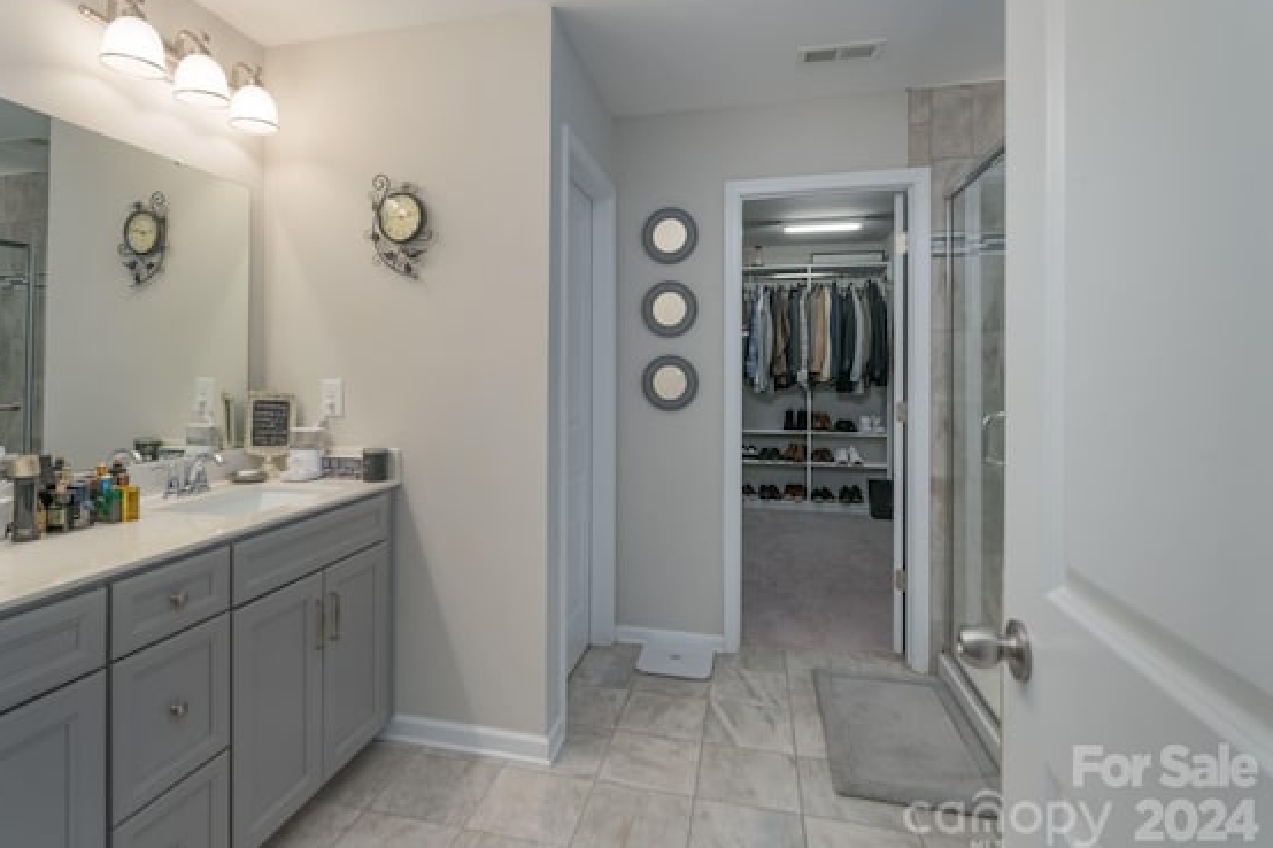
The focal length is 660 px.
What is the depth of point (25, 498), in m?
1.550
